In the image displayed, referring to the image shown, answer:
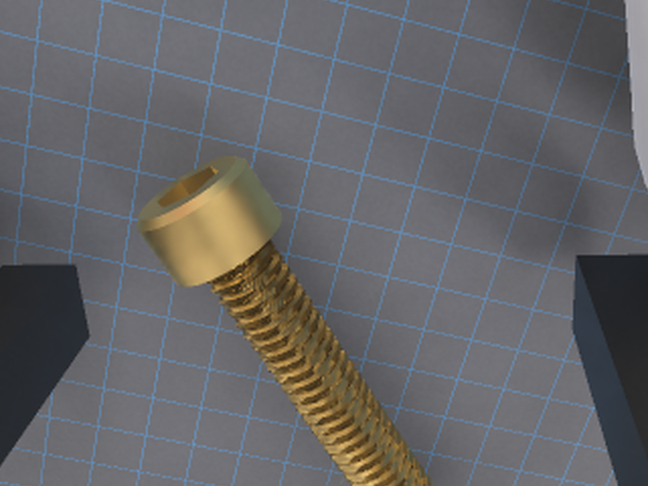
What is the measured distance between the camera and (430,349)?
5.71 inches

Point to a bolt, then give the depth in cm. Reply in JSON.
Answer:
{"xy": [296, 347], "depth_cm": 13.0}

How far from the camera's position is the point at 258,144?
0.426 feet

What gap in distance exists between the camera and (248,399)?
6.04 inches

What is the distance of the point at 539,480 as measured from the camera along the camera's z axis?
0.515 ft

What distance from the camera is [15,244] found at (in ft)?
0.467

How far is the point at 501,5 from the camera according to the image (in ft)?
0.380

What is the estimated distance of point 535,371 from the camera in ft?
0.477

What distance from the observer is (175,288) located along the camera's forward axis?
0.144 metres
